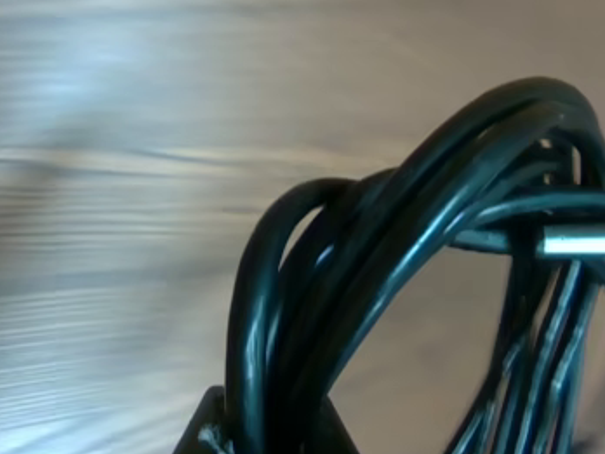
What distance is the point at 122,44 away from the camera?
1.069 feet

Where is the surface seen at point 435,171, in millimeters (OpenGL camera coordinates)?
(22, 9, -96)

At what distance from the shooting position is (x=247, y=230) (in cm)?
38.1

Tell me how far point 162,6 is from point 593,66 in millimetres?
395

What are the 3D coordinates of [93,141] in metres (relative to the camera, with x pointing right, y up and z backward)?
(-0.123, 0.050, -0.326)

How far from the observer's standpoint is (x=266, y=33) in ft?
1.205

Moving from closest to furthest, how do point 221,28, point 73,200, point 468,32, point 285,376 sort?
point 285,376 → point 73,200 → point 221,28 → point 468,32

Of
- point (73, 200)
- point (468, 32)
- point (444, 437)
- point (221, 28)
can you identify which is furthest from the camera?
point (444, 437)

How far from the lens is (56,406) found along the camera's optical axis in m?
0.338

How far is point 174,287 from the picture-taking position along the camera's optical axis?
14.27 inches

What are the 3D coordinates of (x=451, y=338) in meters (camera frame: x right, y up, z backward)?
(0.125, -0.094, -0.484)

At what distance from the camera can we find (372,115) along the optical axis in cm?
41.5

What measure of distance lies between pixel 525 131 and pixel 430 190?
0.022 meters

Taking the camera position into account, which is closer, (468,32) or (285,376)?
(285,376)

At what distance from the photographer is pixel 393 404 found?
46.5 centimetres

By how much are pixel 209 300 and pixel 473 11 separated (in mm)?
301

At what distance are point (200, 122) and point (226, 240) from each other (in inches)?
3.11

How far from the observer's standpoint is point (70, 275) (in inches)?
13.01

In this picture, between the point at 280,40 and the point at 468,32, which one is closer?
the point at 280,40

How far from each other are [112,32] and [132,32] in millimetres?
12

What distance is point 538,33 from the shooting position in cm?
48.1

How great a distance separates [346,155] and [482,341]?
219 mm

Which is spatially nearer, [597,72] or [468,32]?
[468,32]
